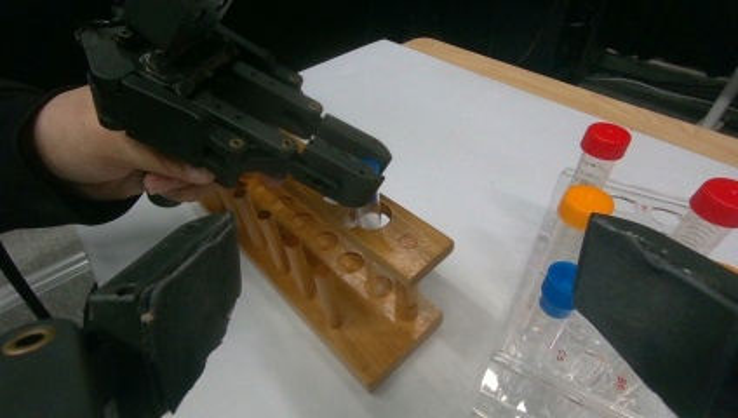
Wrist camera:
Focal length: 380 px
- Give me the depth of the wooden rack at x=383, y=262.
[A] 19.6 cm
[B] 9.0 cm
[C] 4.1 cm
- A
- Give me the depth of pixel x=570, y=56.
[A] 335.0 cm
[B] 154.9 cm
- B
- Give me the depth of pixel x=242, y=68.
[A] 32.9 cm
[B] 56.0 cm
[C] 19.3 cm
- C
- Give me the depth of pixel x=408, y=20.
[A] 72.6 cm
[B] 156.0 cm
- B
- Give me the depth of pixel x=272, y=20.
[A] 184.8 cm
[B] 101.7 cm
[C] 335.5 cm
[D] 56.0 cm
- B
